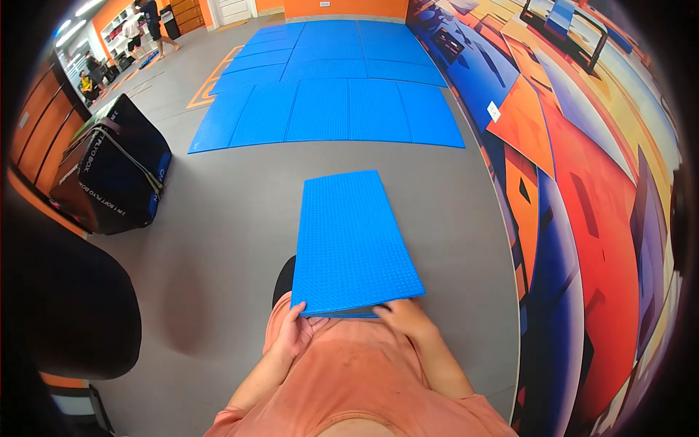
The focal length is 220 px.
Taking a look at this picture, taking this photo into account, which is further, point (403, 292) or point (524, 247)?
point (524, 247)

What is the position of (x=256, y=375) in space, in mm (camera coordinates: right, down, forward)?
(-197, 339, 371)

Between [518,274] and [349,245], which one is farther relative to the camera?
[518,274]

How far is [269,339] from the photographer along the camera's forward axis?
537mm

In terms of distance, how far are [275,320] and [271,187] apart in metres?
0.69

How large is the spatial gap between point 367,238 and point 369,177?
335 mm

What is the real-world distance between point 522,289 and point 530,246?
21.0 centimetres

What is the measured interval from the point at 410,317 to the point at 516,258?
79.6cm

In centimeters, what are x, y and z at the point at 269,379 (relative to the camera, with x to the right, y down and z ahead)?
(-16.4, 34.0, 36.6)

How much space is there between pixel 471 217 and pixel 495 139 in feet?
1.69

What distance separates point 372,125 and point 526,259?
1.07m

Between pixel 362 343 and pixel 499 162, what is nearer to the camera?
pixel 362 343

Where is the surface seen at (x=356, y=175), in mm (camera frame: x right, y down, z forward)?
(40, -192, 952)

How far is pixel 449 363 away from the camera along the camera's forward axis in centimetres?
35.2

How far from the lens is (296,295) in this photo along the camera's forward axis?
0.53 meters

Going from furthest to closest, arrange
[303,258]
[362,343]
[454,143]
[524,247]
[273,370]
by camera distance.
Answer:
[454,143] → [524,247] → [303,258] → [362,343] → [273,370]

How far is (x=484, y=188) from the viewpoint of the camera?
39.90 inches

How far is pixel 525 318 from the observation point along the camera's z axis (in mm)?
721

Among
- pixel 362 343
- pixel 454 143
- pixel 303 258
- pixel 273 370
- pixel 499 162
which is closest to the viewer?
pixel 273 370

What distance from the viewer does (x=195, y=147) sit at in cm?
111.7

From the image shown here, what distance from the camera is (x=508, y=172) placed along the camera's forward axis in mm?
899

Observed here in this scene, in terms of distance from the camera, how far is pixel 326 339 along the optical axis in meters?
0.47

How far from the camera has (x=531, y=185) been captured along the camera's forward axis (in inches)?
28.90
